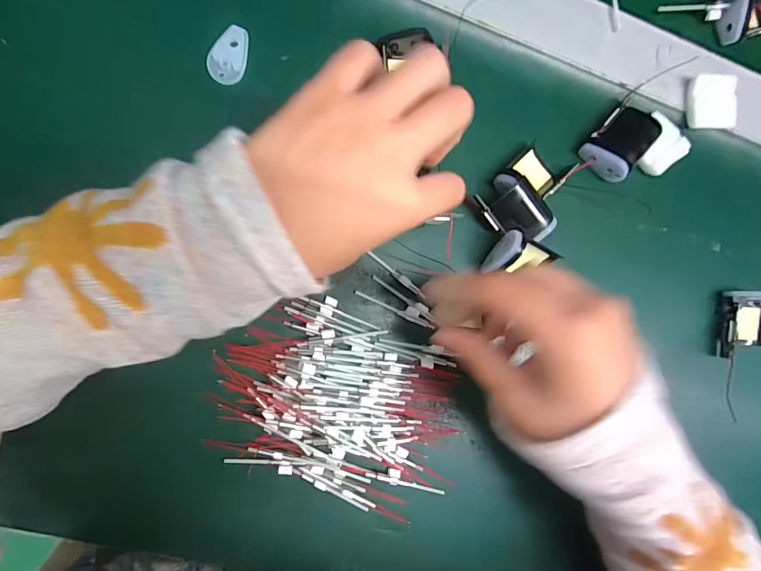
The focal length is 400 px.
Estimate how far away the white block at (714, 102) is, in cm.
29.4
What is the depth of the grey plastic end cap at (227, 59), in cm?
25.1
